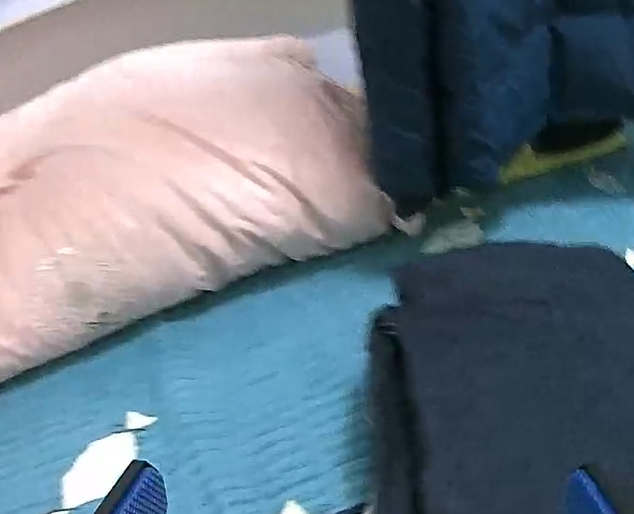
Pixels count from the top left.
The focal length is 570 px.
range the surface at (36, 244) to the surface at (449, 499) - 0.52 metres
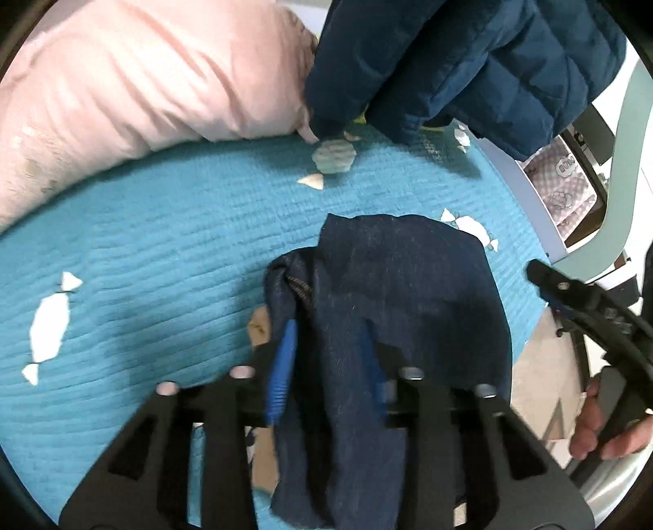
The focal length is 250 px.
range the surface at (446, 151) to the surface at (198, 221) - 0.61 metres
